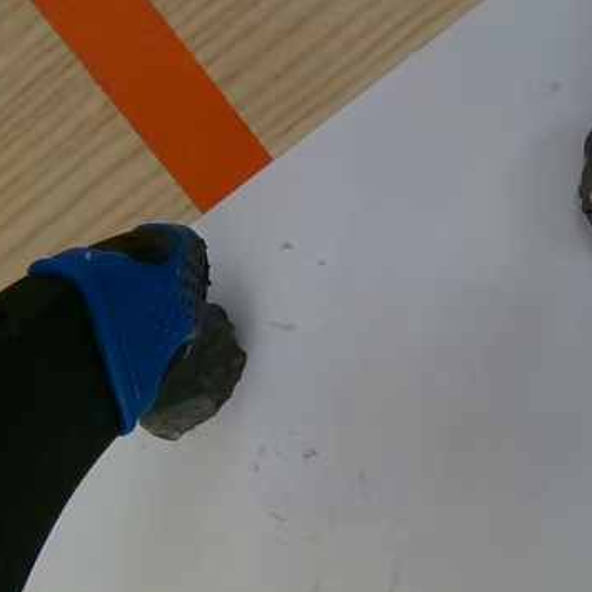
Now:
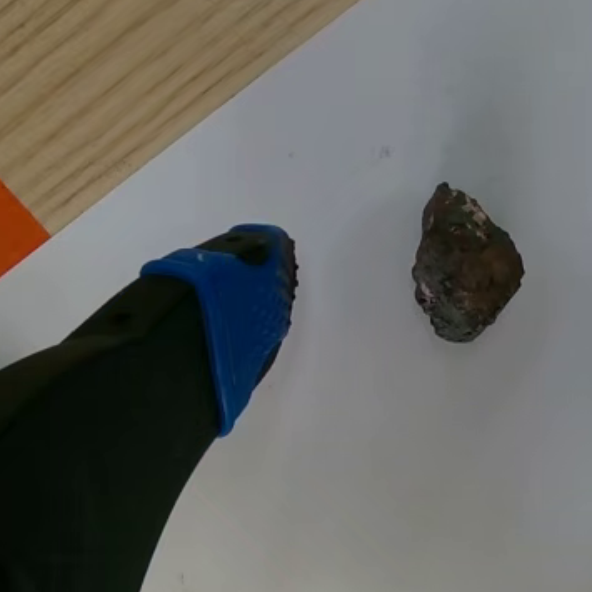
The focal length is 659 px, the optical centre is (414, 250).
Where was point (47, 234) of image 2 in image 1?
[270, 157]
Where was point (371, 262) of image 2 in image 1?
[539, 184]
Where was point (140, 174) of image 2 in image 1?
[350, 106]
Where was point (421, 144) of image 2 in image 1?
[584, 81]
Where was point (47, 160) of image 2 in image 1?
[275, 95]
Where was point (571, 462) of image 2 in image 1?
out of view
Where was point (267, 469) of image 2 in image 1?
[443, 373]
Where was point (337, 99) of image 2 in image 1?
[516, 42]
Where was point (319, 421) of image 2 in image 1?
[490, 328]
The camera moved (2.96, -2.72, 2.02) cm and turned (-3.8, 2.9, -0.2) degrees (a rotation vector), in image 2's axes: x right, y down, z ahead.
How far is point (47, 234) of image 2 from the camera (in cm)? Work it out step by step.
In image 1: (270, 157)
Lens distortion: small
Without the rotation = (270, 157) rotated by (3.8, -2.9, 0.2) degrees = (233, 110)
Parallax in x = 233 - 47 = 186 px
Pixels from centre = 233 - 414 = -181 px
Depth = (focal length * move right - pixels from centre * move ahead) / parallax = (659 * 2.96 - (-181) * 2.02) / 186 = (1950.64 - (-365.62)) / 186 = 2316.26 / 186 = 12.5 cm
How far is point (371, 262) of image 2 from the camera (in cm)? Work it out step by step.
In image 1: (539, 184)
Lens distortion: small
Without the rotation = (539, 184) rotated by (3.8, -2.9, 0.2) degrees = (506, 141)
Parallax in x = 506 - 371 = 135 px
Pixels from centre = 506 - 414 = 92 px
Depth = (focal length * move right - pixels from centre * move ahead) / parallax = (659 * 2.96 - 92 * 2.02) / 135 = (1950.64 - 185.84) / 135 = 1764.8 / 135 = 13.1 cm
